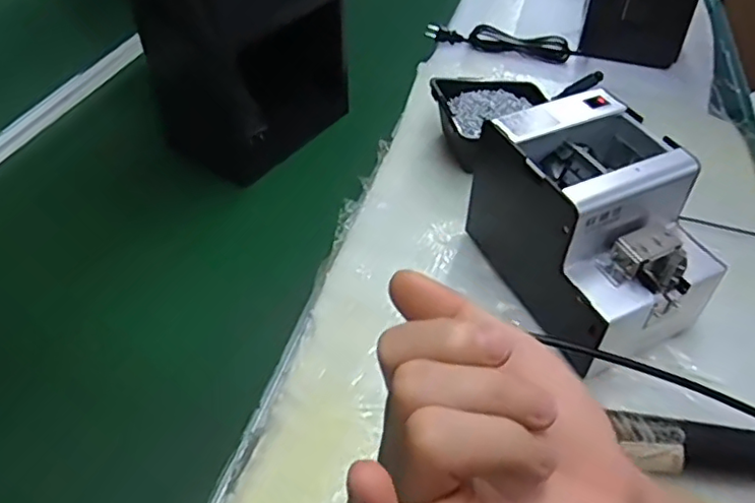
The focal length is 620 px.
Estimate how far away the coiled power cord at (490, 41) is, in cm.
90.0
